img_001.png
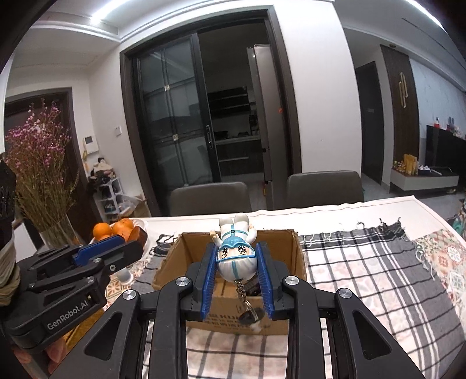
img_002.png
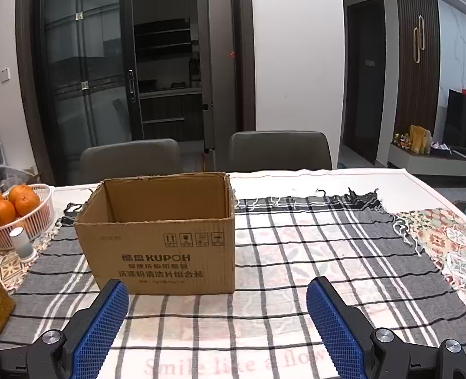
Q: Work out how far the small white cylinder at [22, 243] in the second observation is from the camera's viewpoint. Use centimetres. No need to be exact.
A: about 44 centimetres
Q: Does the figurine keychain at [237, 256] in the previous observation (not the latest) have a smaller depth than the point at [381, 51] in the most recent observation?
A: yes
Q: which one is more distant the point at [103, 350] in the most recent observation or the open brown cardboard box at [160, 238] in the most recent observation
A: the open brown cardboard box at [160, 238] in the most recent observation
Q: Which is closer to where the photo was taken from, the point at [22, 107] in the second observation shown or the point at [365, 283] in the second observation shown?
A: the point at [365, 283] in the second observation shown
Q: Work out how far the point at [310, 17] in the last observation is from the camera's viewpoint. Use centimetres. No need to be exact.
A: about 135 centimetres
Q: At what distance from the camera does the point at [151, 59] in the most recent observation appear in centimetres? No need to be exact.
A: about 333 centimetres
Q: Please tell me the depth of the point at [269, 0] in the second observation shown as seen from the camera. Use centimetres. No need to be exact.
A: about 129 centimetres
